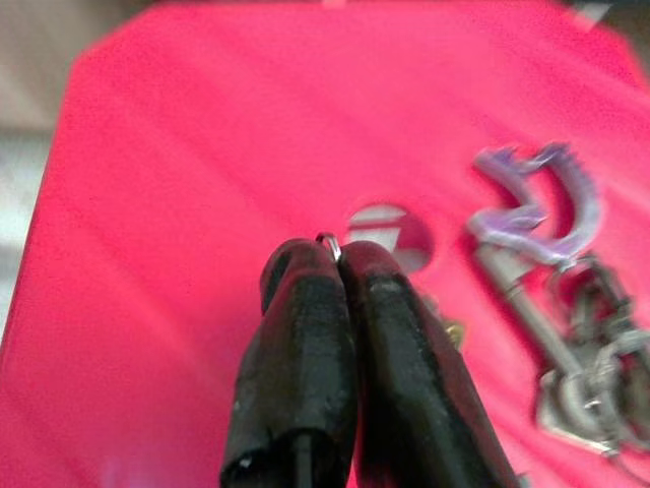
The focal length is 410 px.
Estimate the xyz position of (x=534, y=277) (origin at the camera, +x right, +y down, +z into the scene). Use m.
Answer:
(0.071, 0.013, 0.136)

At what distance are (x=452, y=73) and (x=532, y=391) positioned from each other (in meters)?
0.132

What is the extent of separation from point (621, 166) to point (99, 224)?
19.8cm

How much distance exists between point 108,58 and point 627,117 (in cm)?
22.3

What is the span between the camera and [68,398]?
119 millimetres

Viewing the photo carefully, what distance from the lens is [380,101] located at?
6.76 inches

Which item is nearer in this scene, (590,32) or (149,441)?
(149,441)

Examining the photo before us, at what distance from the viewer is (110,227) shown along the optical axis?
0.143 m

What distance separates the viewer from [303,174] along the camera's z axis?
0.155 metres

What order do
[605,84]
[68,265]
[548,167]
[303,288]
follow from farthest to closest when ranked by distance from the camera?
[605,84] → [548,167] → [68,265] → [303,288]

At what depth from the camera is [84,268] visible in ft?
0.447

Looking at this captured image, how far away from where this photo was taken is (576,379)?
0.398ft

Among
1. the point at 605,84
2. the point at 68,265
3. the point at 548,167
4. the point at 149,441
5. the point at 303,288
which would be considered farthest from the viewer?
the point at 605,84

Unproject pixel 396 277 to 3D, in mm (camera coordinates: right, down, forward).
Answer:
(13, 7, 72)

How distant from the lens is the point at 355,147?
16.1cm

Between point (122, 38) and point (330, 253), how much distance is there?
0.528 ft

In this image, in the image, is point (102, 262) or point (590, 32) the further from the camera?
point (590, 32)

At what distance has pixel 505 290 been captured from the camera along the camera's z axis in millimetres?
134

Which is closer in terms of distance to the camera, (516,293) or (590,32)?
(516,293)

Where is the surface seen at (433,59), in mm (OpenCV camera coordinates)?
(49, -80, 183)

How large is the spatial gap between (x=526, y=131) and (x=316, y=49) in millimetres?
97

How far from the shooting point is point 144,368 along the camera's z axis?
0.123 m

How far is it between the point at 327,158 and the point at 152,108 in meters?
0.075
